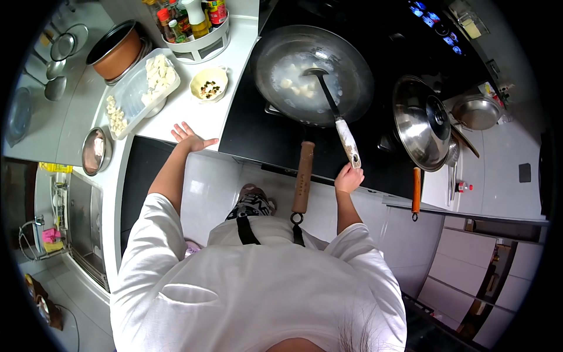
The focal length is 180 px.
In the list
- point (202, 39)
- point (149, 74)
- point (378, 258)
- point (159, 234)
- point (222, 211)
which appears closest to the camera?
point (159, 234)

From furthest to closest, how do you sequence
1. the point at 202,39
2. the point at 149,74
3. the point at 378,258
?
the point at 202,39
the point at 149,74
the point at 378,258

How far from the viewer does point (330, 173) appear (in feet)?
1.97

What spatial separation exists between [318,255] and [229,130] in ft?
1.50

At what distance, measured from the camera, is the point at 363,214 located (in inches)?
57.38

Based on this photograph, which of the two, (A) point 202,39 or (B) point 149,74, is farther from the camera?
(A) point 202,39

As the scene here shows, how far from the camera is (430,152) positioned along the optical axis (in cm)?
48.6

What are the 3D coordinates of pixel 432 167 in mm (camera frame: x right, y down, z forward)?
(577, -27, 488)

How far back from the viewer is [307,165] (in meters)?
0.38

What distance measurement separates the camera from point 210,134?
21.55 inches

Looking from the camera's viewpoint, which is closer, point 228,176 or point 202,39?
point 202,39

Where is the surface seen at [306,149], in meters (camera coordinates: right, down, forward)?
(0.061, -0.055, 0.385)

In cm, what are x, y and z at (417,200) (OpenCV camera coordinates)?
(43.6, 8.2, 43.7)

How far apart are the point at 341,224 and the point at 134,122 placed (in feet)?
2.28

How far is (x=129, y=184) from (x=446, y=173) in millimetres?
1610

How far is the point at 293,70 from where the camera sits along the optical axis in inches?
19.31

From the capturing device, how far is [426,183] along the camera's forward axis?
0.66 meters

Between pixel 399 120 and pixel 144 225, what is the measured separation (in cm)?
69.4

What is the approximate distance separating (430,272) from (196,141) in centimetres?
267.1

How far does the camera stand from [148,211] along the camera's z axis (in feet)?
0.79

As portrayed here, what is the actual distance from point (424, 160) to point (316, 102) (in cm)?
45.6

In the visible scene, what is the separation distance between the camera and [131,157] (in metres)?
0.58
